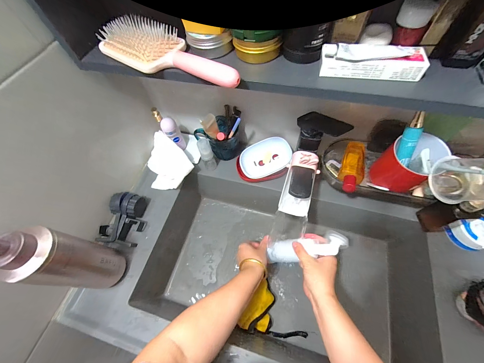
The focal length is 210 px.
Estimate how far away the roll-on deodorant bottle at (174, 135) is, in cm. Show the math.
Endpoints: (160, 120), (186, 144)
Physical span ~ 9.2 cm
Apparent span = sqrt((186 - 160)**2 + (144 - 120)**2) = 35 px
Distance = focal length * physical span / apparent span = 210 * 9.2 / 35 = 55.2 cm
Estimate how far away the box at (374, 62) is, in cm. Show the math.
Endpoints: (320, 59), (430, 65)
Physical span ~ 13.3 cm
Apparent span = sqrt((430 - 320)**2 + (65 - 59)**2) = 110 px
Distance = focal length * physical span / apparent span = 210 * 13.3 / 110 = 25.4 cm
